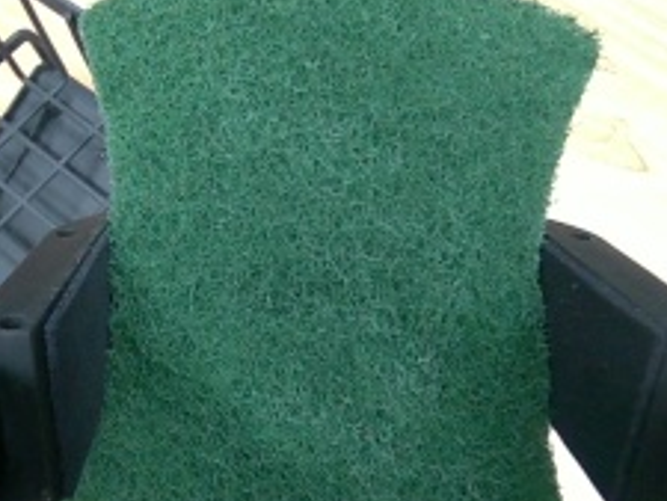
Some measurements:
Question: Order the surface at x=200, y=458 and the surface at x=609, y=16 by distance to the camera: which is closest?
Answer: Closer: the surface at x=200, y=458

Question: How far away from the viewer does the green scouring sponge at x=333, y=283 sit?
Answer: I'd estimate 0.08 m.

Question: How far does the surface at x=463, y=306 lie from the point of view of this shot?
Answer: I'd estimate 0.08 m.

